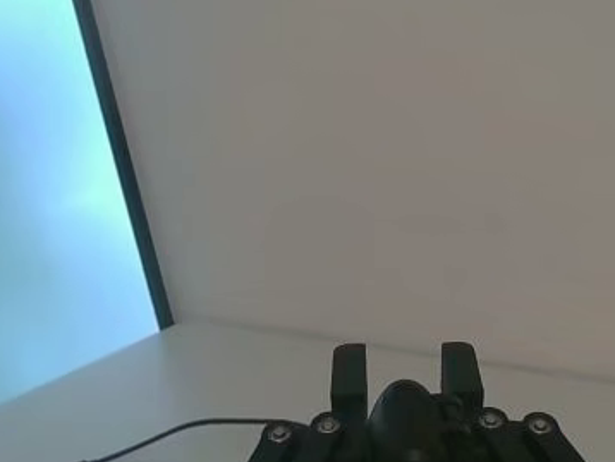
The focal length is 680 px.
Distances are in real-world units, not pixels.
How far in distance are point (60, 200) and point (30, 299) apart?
0.14 metres

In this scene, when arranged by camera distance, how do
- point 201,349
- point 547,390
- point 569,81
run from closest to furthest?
point 569,81 < point 547,390 < point 201,349

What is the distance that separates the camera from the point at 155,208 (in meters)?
0.98

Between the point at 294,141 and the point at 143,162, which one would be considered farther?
the point at 143,162

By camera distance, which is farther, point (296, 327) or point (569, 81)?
point (296, 327)

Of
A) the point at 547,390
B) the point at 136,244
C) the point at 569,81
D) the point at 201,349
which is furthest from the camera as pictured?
the point at 136,244

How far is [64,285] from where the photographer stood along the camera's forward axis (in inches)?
38.55

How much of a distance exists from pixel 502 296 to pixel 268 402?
269 millimetres

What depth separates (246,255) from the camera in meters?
0.90

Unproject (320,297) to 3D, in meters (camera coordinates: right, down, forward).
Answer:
(0.017, 0.084, 0.845)

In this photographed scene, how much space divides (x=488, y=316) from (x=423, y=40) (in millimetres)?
293

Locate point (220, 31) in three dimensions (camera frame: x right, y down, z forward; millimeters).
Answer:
(-98, -228, 788)

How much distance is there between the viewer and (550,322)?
0.66 m

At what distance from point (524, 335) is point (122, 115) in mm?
609

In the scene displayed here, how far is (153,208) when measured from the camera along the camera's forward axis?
0.99m

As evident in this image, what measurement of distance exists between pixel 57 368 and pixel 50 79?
15.85 inches

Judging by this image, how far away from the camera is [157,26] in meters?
0.85

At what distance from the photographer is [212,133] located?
85.9 cm

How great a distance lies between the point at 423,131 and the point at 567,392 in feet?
0.96

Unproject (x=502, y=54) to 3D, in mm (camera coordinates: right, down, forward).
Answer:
(176, -160, 596)

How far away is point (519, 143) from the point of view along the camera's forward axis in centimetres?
61.5

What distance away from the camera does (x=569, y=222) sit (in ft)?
2.00

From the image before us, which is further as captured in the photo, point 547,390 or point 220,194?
point 220,194
